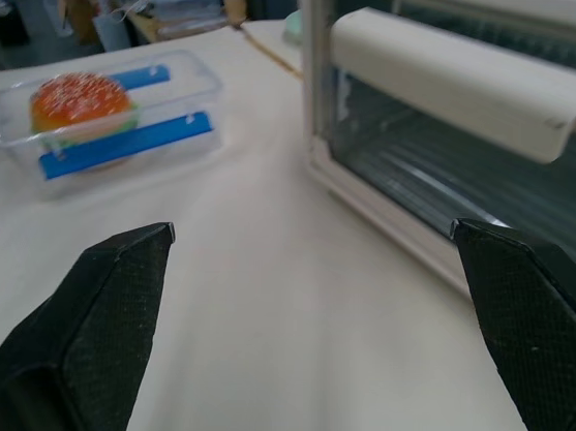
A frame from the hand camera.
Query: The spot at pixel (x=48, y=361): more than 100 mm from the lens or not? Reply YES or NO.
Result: NO
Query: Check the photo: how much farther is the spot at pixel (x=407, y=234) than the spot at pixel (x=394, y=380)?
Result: Roughly 47 mm
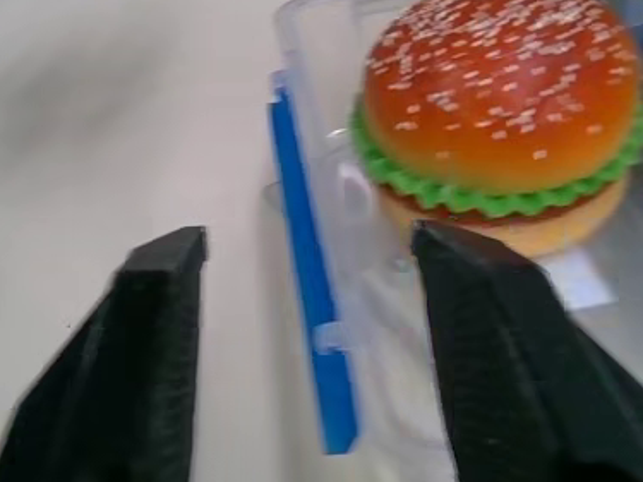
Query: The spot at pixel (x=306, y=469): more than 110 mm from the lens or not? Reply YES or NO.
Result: YES
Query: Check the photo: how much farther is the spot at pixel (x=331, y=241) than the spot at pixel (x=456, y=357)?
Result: Roughly 107 mm
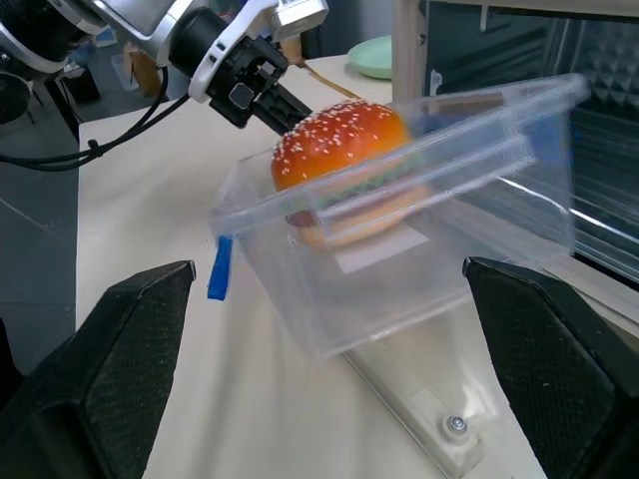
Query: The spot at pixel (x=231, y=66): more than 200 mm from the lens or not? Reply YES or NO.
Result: YES
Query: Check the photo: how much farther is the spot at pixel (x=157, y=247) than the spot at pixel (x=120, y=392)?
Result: Roughly 296 mm
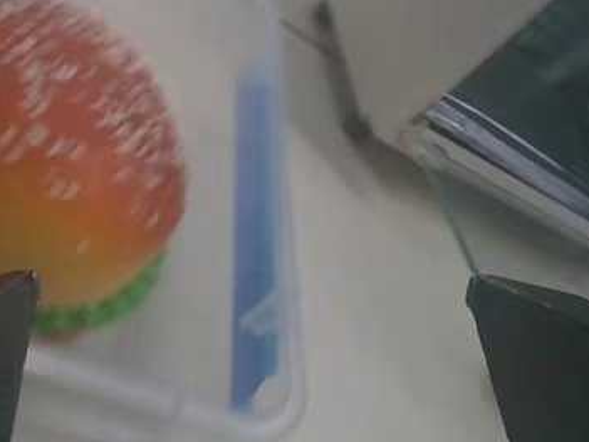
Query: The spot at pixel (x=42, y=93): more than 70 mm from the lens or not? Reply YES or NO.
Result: YES
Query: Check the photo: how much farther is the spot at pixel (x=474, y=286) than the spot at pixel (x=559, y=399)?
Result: Roughly 26 mm
